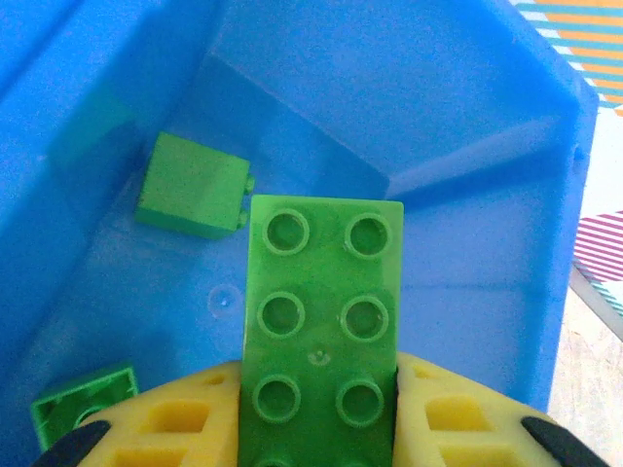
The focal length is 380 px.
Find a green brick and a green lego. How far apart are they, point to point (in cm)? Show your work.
Green brick: at (65, 404), depth: about 13.4 cm
Green lego: at (318, 389), depth: about 7.5 cm
Difference in the image plane: about 9.2 cm
Depth difference = 13.4 - 7.5 = 5.9 cm
Total distance = sqrt(difference in the image plane^2 + depth difference^2) = sqrt(9.2^2 + 5.9^2) = 10.9 cm
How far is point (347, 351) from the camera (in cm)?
7.6
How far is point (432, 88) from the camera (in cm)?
16.5
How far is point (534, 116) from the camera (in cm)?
15.6
